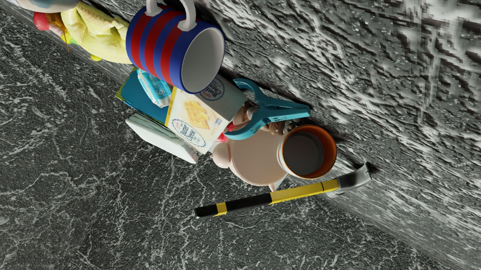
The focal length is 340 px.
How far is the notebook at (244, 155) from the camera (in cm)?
79.0
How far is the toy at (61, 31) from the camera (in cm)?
72.1
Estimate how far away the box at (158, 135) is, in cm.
79.9
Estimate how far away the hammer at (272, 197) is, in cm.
61.2
